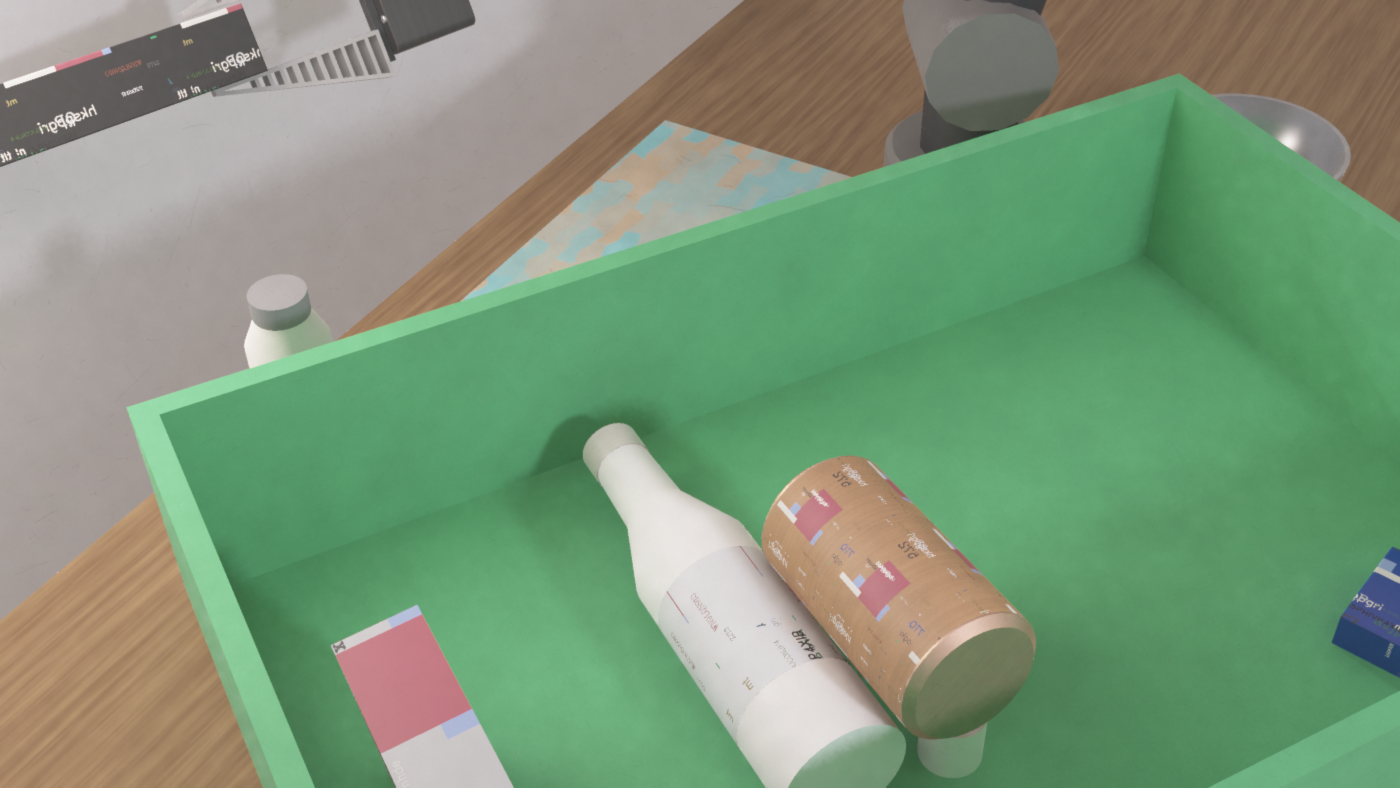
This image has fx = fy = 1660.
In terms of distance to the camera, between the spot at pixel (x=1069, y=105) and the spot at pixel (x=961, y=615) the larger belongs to the spot at pixel (x=1069, y=105).
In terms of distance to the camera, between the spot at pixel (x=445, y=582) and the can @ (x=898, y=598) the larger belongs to the spot at pixel (x=445, y=582).
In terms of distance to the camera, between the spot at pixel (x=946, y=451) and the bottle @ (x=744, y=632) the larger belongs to the spot at pixel (x=946, y=451).
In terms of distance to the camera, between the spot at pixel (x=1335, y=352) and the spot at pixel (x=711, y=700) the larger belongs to the spot at pixel (x=1335, y=352).
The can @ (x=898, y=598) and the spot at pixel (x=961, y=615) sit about 2.8 centimeters from each other.
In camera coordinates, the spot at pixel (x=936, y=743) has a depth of 71.7 centimeters.
